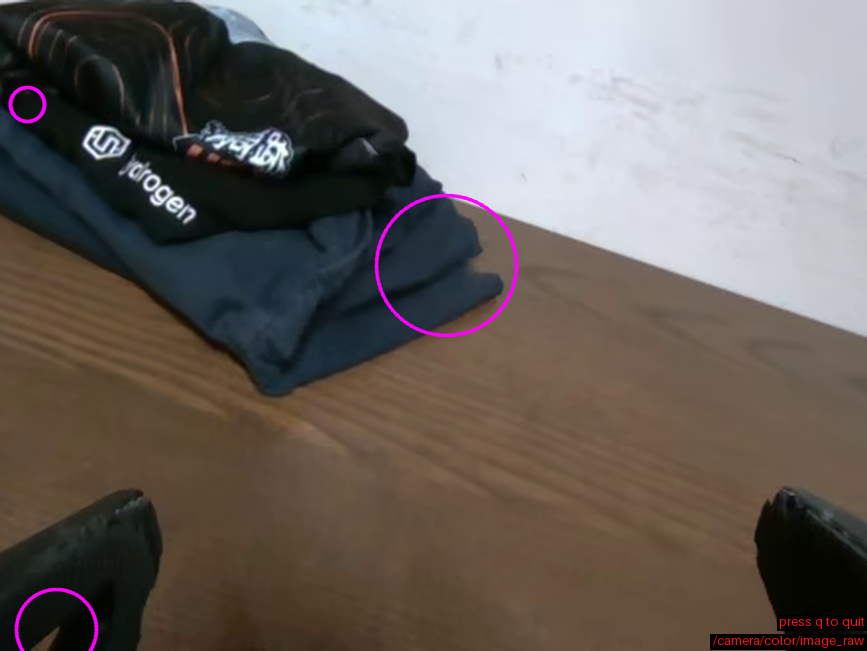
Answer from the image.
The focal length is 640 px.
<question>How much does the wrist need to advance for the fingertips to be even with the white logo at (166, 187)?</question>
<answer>around 24.8 centimetres</answer>
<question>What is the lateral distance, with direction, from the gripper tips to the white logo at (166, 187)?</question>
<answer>left: 15.3 centimetres</answer>
